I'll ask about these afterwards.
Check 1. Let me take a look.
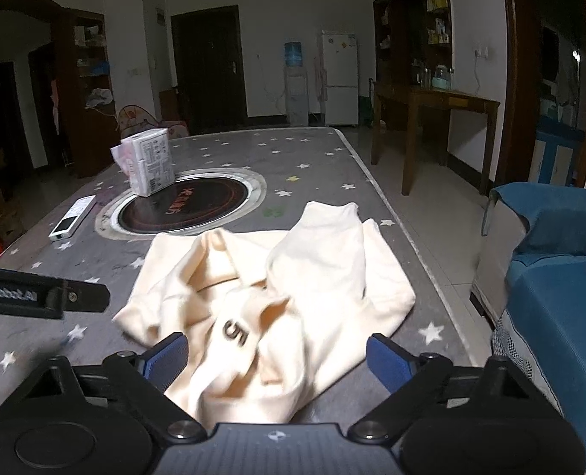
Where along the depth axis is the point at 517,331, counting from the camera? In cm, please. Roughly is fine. 79
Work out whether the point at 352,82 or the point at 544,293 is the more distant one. point at 352,82
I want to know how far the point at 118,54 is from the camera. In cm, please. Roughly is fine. 320
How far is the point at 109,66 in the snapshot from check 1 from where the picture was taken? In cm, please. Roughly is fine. 325
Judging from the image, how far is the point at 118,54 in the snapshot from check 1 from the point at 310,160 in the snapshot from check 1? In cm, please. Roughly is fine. 409
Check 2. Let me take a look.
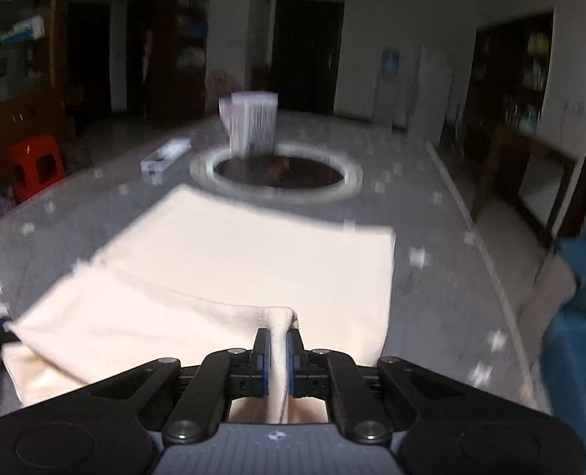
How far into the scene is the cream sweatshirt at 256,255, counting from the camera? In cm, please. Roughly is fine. 31
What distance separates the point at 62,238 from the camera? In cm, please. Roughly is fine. 31
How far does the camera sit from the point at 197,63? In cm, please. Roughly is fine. 360
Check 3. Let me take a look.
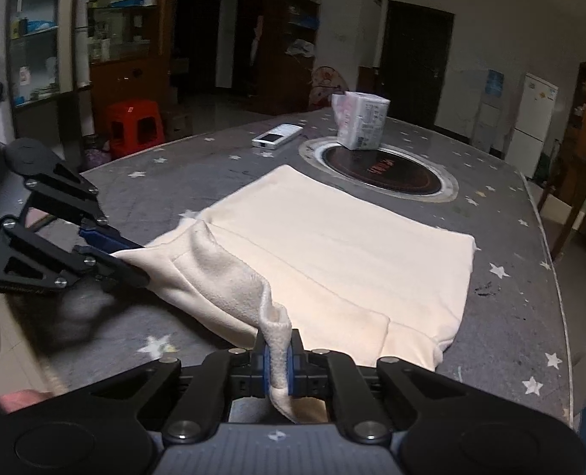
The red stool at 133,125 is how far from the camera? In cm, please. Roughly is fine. 179
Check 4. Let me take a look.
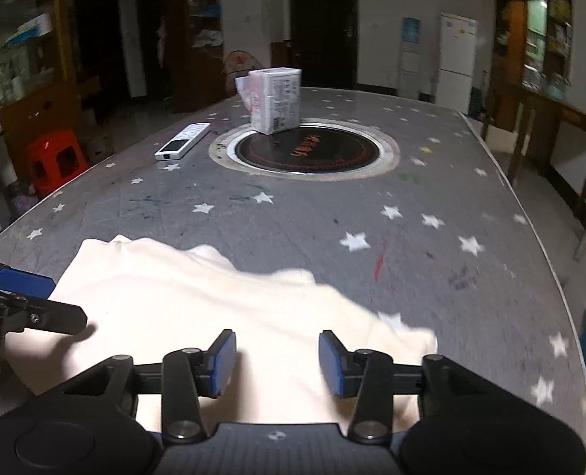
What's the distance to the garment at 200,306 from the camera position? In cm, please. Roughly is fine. 19
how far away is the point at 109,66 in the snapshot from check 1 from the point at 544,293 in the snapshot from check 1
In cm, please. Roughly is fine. 474
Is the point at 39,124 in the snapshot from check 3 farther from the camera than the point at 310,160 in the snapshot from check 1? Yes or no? yes
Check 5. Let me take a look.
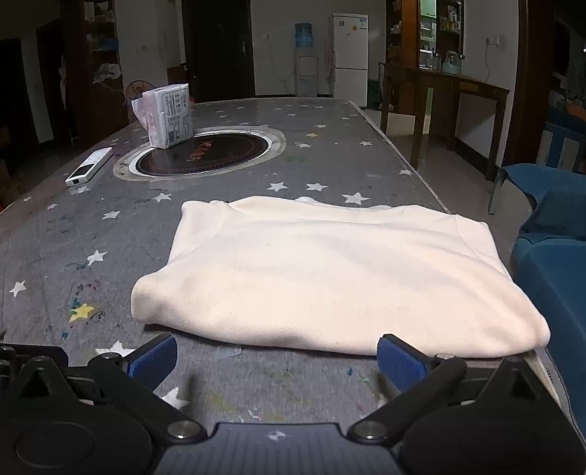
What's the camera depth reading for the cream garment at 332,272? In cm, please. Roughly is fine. 20
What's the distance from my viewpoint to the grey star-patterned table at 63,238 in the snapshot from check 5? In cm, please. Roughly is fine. 30
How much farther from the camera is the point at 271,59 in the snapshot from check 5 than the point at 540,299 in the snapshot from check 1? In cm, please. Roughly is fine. 347
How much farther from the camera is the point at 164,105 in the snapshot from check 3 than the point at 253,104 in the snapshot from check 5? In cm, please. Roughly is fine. 126
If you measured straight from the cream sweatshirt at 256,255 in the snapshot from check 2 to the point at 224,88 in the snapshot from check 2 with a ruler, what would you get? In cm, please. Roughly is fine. 420
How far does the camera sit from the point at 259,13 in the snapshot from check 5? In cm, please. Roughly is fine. 378
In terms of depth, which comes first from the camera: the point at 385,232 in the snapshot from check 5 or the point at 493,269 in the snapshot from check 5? point at 493,269 in the snapshot from check 5
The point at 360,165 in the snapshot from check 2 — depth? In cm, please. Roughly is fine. 64
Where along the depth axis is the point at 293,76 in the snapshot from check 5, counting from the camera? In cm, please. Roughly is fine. 432
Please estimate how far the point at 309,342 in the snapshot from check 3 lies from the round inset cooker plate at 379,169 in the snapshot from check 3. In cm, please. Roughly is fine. 45
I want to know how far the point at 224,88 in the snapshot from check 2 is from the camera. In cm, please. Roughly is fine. 388
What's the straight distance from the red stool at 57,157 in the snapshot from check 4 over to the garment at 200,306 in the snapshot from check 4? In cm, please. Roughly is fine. 202
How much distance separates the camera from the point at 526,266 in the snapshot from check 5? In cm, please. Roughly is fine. 80
